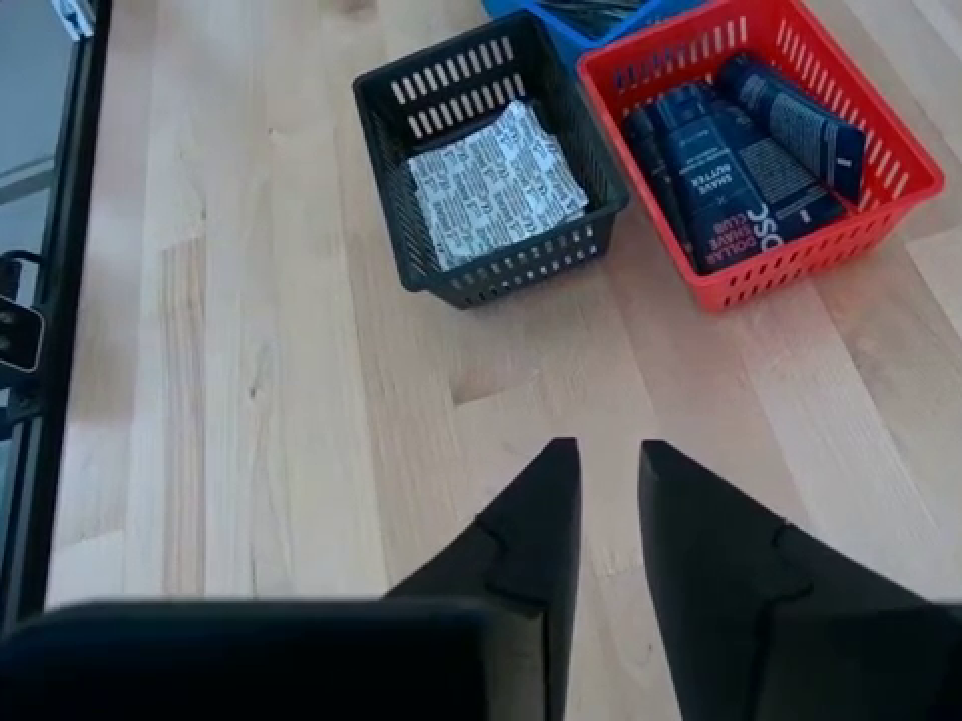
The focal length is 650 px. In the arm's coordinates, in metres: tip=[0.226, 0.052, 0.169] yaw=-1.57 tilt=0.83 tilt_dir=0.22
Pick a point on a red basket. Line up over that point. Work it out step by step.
Red basket: at (674, 53)
Going straight down, the gripper lands at: (681, 588)
Gap right in the picture ≈ 0.021 m
Gap up in the picture ≈ 0.262 m
Picture right, in the arm's axes = (cos(yaw), sin(yaw)) = (cos(-1.57), sin(-1.57)) = (0.001, -1.000)
Picture up, in the arm's axes = (-sin(yaw), cos(yaw)) = (1.000, 0.001)
Move = gap right × picture right + gap up × picture up = 0.021 × (0.001, -1.000) + 0.262 × (1.000, 0.001) = (0.262, -0.021) m
New position = tip + move = (0.226, 0.052) + (0.262, -0.021) = (0.488, 0.031) m
Distance to move = √(0.262² + (-0.021)²) = 0.263 m
Lined up before the move (within 0.02 m)? 0.263 ≥ 0.02, so no
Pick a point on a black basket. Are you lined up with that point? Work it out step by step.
Black basket: at (429, 99)
Going straight down, the gripper lands at: (681, 588)
Gap right in the picture ≈ -0.122 m
Gap up in the picture ≈ 0.274 m
Picture right, in the arm's axes = (cos(yaw), sin(yaw)) = (cos(-1.57), sin(-1.57)) = (0.001, -1.000)
Picture up, in the arm's axes = (-sin(yaw), cos(yaw)) = (1.000, 0.001)
Move = gap right × picture right + gap up × picture up = -0.122 × (0.001, -1.000) + 0.274 × (1.000, 0.001) = (0.274, 0.122) m
New position = tip + move = (0.226, 0.052) + (0.274, 0.122) = (0.500, 0.174) m
Distance to move = √(0.274² + 0.122²) = 0.300 m
Lined up (within 0.02 m)? 0.300 ≥ 0.02, so no
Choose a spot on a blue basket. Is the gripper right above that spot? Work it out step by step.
Blue basket: at (572, 43)
Going straight down, the gripper lands at: (681, 588)
Gap right in the picture ≈ -0.032 m
Gap up in the picture ≈ 0.271 m
Picture right, in the arm's axes = (cos(yaw), sin(yaw)) = (cos(-1.57), sin(-1.57)) = (0.001, -1.000)
Picture up, in the arm's axes = (-sin(yaw), cos(yaw)) = (1.000, 0.001)
Move = gap right × picture right + gap up × picture up = -0.032 × (0.001, -1.000) + 0.271 × (1.000, 0.001) = (0.271, 0.032) m
New position = tip + move = (0.226, 0.052) + (0.271, 0.032) = (0.497, 0.084) m
Distance to move = √(0.271² + 0.032²) = 0.273 m
Lined up (within 0.02 m)? 0.273 ≥ 0.02, so no
